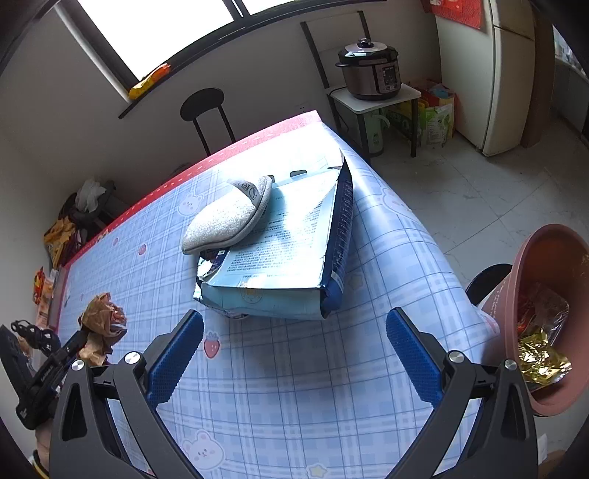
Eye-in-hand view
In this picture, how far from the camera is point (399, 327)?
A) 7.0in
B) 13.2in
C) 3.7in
C)
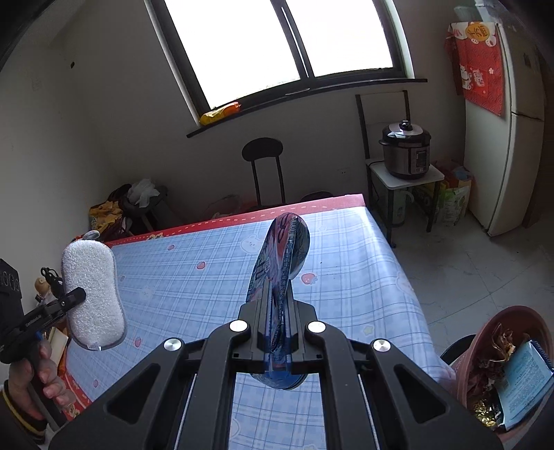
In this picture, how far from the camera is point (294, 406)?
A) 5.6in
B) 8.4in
B)
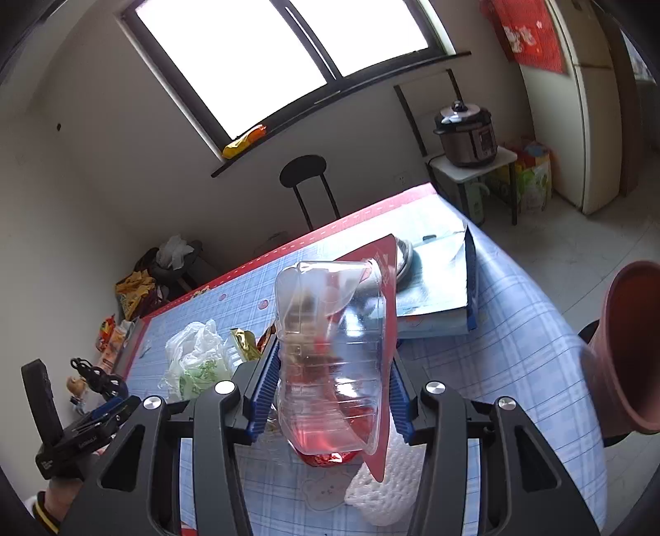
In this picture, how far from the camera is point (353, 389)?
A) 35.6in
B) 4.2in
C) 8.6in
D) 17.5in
B)
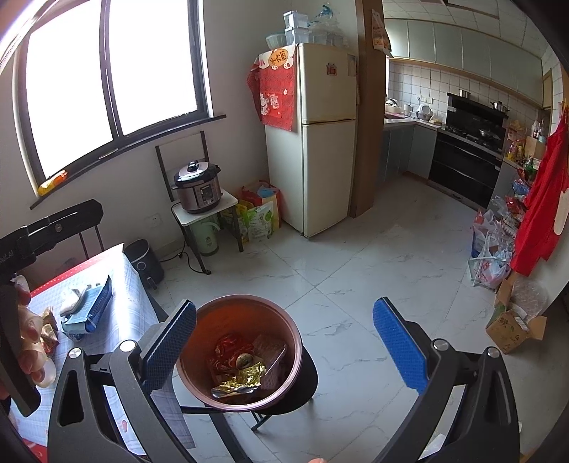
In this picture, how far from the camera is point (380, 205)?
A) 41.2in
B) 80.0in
B)
